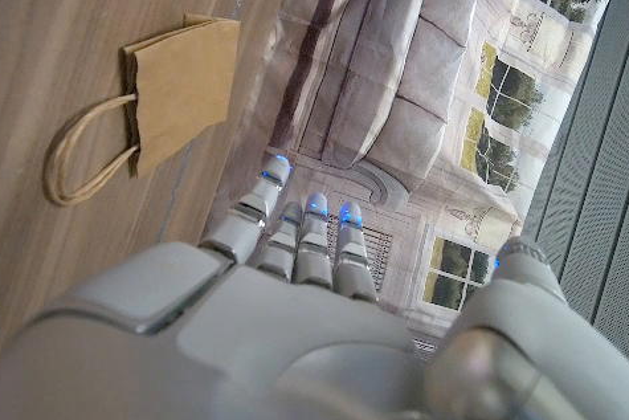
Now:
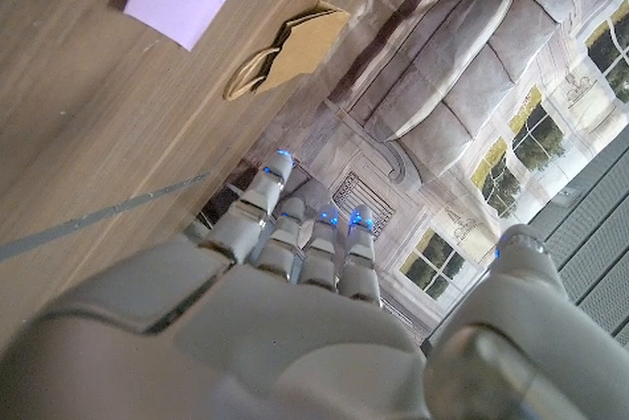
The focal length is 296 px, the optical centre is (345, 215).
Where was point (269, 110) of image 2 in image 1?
[199, 188]
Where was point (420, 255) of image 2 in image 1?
[438, 272]
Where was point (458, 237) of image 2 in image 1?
[472, 233]
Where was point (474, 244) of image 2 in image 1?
[492, 233]
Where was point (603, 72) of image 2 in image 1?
[546, 2]
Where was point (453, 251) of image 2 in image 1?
[472, 251]
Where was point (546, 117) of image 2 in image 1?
[509, 69]
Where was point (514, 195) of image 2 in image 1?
[510, 162]
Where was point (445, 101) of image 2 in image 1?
[400, 94]
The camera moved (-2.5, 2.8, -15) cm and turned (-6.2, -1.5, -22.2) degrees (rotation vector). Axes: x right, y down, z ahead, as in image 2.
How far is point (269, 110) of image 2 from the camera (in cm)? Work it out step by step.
In image 1: (199, 188)
Lens distortion: small, but non-square pixels can throw off triangulation
Depth ≈ 66.2 cm
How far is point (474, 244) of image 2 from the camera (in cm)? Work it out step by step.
In image 1: (492, 233)
Lens distortion: small
With the camera's turn undone = (492, 233) rotated by (6.2, 1.5, 22.2) degrees = (488, 258)
Disparity in x = 488 - 474 = 14 px
Pixels from centre = 488 - 345 = 143 px
Depth = (focal length * move right - pixels from centre * move ahead) / disparity = (296 * (-2.5) - 143 * (-15)) / 14 = (-740 - (-2145)) / 14 = 1405 / 14 = 100.4 cm
